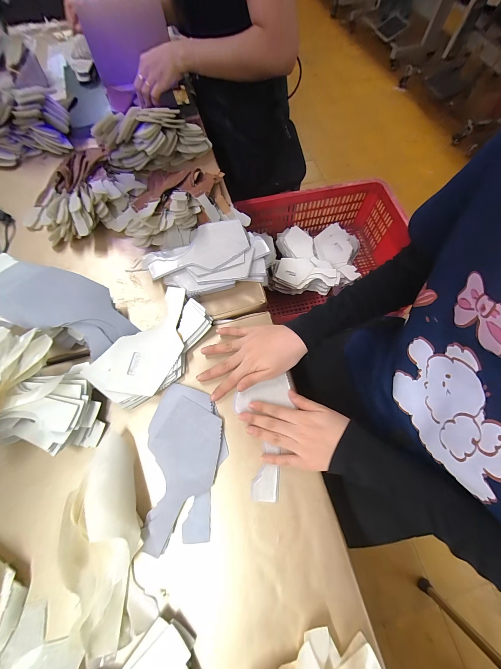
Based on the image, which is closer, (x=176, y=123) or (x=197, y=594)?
(x=197, y=594)

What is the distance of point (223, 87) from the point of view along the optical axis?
2.140 feet

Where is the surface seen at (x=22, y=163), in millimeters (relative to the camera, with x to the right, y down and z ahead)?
(-531, -397, 577)

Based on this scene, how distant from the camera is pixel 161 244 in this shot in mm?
455

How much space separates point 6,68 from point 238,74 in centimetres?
61.4

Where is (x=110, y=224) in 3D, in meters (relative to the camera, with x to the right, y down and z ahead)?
(-0.275, -0.216, 0.486)

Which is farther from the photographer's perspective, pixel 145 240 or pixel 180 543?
pixel 145 240

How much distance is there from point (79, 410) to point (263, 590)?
320 mm

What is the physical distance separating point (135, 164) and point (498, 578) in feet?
2.72

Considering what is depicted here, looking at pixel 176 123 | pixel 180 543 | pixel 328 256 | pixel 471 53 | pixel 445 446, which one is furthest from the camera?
pixel 471 53

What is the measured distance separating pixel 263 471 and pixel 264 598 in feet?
0.43

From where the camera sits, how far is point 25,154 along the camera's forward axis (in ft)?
1.88

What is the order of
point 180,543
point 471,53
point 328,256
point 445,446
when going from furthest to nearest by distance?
1. point 471,53
2. point 328,256
3. point 180,543
4. point 445,446

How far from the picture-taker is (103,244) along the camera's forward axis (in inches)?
18.85

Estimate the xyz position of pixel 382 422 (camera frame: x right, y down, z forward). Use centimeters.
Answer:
(20.4, 13.5, 38.3)

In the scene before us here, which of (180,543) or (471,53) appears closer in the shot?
(180,543)

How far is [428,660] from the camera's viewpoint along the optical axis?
28.92 inches

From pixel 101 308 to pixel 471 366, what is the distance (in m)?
0.48

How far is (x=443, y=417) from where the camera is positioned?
0.915ft

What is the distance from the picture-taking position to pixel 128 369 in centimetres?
36.8

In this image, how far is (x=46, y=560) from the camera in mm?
304

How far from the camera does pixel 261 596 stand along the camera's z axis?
29.1cm

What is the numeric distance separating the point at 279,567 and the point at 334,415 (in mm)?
193
